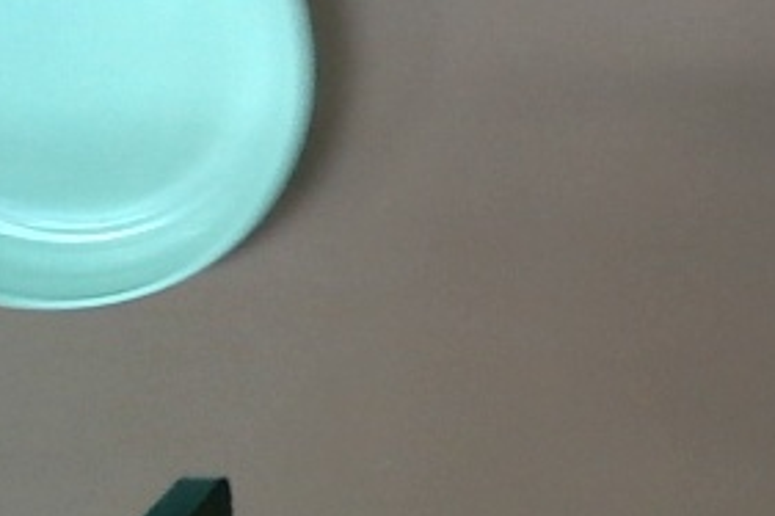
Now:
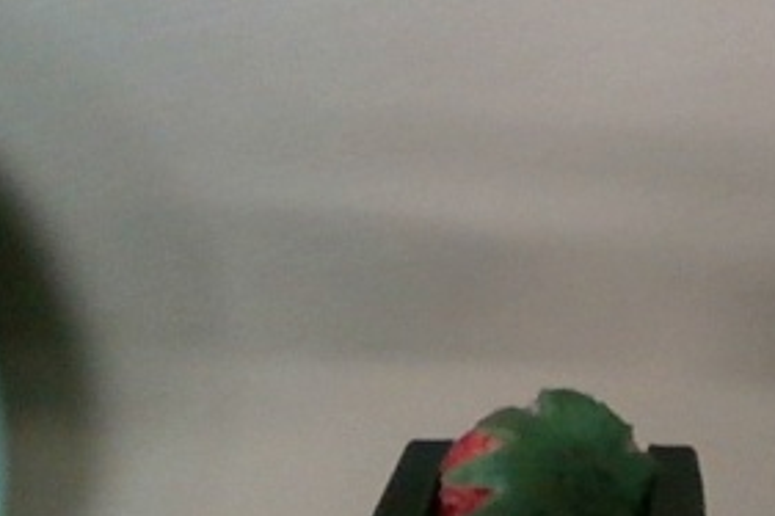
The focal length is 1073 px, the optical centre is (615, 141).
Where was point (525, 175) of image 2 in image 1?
out of view
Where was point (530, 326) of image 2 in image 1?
out of view
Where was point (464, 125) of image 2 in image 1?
out of view
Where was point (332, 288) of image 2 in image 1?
out of view
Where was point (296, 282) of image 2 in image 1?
out of view
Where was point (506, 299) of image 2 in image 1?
out of view
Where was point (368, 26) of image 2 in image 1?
out of view
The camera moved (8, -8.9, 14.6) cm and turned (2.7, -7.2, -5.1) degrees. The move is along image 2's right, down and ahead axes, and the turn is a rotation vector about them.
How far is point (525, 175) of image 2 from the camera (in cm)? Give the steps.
Same point in image 1: out of view, so can't triangulate
Depth ≈ 22.2 cm
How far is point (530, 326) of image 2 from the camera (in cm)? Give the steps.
Same point in image 1: out of view, so can't triangulate
Depth ≈ 23.2 cm
